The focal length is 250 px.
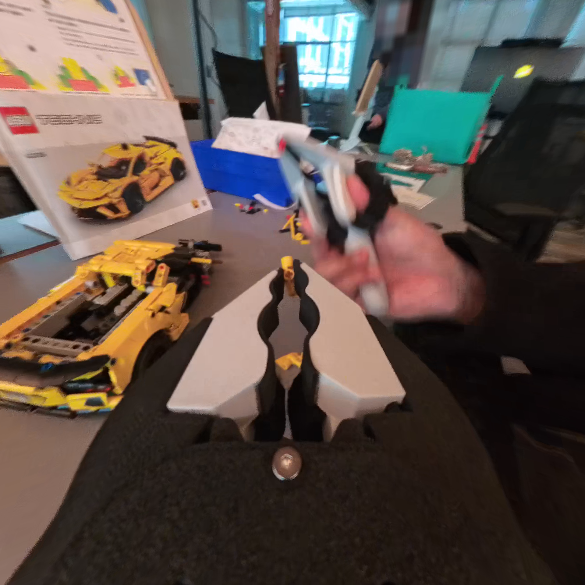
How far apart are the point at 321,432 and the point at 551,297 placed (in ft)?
0.703

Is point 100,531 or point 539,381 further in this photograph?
point 539,381

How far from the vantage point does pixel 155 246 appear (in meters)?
0.263

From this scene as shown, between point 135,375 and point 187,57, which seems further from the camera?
point 187,57

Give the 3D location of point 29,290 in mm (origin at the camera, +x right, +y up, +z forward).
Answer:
(-320, 2, 298)

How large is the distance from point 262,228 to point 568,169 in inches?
42.79

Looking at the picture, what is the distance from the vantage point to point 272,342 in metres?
0.257

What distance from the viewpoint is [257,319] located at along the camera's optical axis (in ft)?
0.304

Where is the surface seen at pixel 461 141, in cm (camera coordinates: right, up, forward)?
(74.6, 66.7, 108.2)

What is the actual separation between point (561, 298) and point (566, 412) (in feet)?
0.376

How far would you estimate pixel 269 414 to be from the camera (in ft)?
0.644

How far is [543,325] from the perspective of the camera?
19.9 cm

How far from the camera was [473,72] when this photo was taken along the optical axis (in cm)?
447.6

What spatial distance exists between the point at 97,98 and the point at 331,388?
488mm

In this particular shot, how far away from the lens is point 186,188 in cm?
48.3

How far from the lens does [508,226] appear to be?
960mm

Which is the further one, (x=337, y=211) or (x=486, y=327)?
(x=486, y=327)

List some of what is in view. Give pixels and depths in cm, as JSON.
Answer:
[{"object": "blue bin", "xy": [240, 171], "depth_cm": 56.2}, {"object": "grey table", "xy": [246, 231], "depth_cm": 46.2}, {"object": "partly built yellow toy car", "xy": [95, 316], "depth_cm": 21.7}, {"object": "green board", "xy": [433, 126], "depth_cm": 110.2}]
